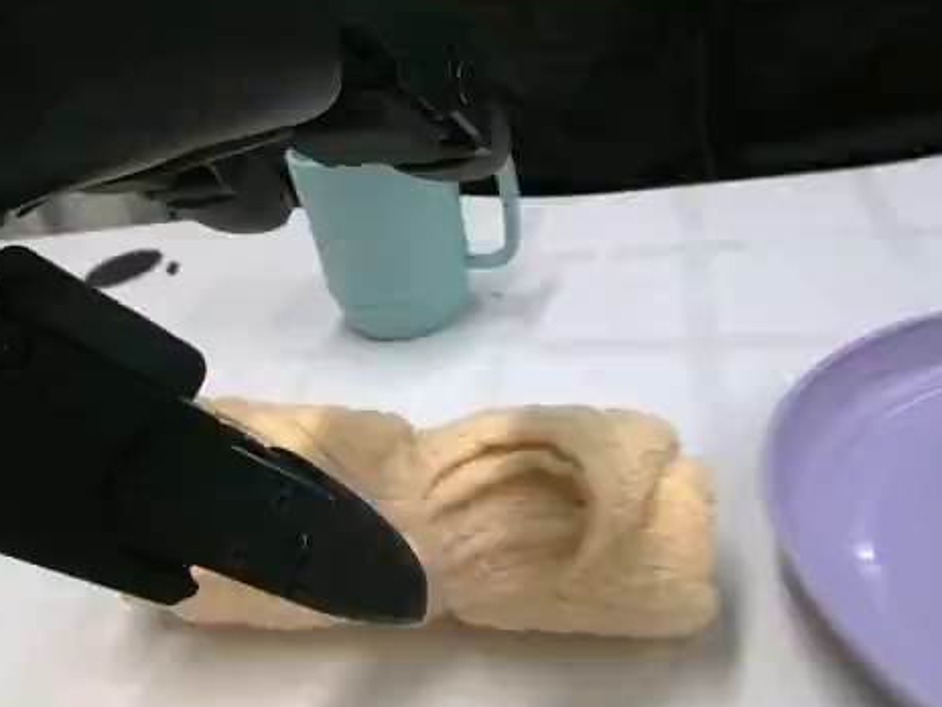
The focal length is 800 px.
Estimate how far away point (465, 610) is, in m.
0.216
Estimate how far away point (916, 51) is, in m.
0.755
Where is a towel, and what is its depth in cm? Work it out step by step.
Position in the image: (508, 519)
Opposite edges: (458, 620), (464, 417)
Size in the image = sqrt((464 - 458)^2 + (620 - 417)^2) = 203 px
Real size ≈ 5.6 cm
Depth = focal length * real size / size in the image = 800 * 5.6 / 203 = 22.1 cm
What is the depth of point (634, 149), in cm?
96.1
